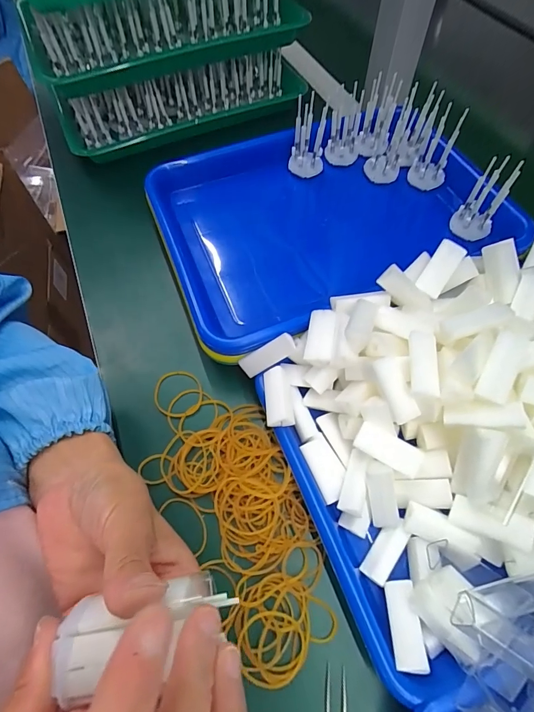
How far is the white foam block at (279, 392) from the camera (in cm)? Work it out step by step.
Edges: (276, 365), (281, 427)
True span ≈ 4.8 cm
Span in pixels = sqrt((281 - 276)^2 + (427 - 365)^2) = 62 px
Focal length ≈ 370 px
Distance from the camera = focal length * true span / span in pixels = 370 * 4.8 / 62 = 28.6 cm
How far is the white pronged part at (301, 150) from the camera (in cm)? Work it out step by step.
Edges: (312, 91), (304, 179)
True span ≈ 9.5 cm
Span in pixels = sqrt((312 - 304)^2 + (179 - 91)^2) = 88 px
Distance from the camera = focal length * true span / span in pixels = 370 * 9.5 / 88 = 39.9 cm
